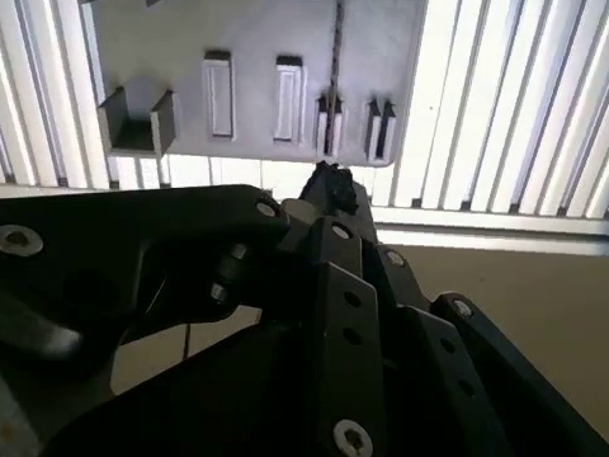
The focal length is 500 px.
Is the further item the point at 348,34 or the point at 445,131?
the point at 445,131

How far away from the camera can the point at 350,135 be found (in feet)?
1.168

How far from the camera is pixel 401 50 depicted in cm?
32.2

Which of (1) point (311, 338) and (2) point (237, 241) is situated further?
(2) point (237, 241)

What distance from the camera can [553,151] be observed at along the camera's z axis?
36.5cm

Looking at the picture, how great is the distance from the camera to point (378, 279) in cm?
11.5

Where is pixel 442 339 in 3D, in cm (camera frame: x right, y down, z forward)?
(2.6, 2.1, 9.4)

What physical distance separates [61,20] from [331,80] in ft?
0.592

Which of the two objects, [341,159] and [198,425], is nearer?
[198,425]

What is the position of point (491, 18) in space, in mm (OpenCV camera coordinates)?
(121, -136, 316)

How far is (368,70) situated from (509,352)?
261mm

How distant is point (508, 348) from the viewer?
0.106 metres

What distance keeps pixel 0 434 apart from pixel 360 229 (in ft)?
0.297

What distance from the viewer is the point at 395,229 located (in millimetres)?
409

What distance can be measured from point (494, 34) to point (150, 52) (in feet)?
0.742

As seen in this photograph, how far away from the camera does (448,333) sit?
9.7cm

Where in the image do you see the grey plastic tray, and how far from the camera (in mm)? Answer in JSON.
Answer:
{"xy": [248, 3], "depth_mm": 309}

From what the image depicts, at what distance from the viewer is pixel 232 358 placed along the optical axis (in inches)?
3.04
